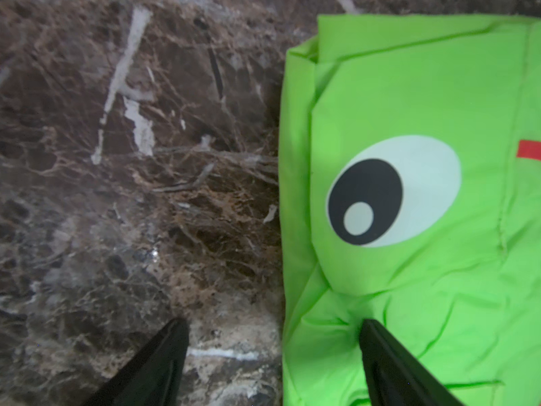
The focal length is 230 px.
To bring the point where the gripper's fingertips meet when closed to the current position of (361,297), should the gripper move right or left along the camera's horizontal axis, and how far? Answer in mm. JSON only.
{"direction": "right", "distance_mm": 34}

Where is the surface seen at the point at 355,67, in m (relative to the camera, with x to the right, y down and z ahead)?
(0.028, -0.042, 0.074)

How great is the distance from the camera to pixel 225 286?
105 millimetres

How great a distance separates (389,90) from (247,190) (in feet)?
0.207

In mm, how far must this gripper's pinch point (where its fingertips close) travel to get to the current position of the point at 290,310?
12

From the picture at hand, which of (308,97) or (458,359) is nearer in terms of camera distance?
(308,97)

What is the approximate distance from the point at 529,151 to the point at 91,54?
0.535ft

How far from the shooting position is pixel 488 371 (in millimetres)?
110

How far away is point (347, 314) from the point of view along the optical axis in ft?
0.298

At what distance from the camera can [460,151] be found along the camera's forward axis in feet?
0.264

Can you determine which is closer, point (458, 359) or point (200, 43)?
point (200, 43)

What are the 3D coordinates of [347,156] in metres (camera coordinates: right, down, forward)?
(0.027, -0.015, 0.078)

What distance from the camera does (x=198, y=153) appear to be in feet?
0.304

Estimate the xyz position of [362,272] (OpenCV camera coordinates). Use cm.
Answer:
(3.5, 2.5, 8.6)

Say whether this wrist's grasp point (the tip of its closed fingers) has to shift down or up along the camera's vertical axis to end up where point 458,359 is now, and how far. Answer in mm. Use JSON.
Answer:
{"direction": "down", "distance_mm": 19}

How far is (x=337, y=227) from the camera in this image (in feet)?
0.271

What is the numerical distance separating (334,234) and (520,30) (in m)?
0.090

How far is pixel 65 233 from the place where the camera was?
0.091m

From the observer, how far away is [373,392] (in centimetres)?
8.6

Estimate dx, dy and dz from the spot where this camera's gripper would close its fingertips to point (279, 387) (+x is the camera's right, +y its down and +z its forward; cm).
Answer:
(0.3, 4.2, 2.6)

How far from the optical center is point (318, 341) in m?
0.092

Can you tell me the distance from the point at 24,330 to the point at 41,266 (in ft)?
0.093

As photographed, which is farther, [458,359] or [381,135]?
[458,359]

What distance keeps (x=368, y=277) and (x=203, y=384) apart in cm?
9.5

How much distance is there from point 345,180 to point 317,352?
0.066 metres
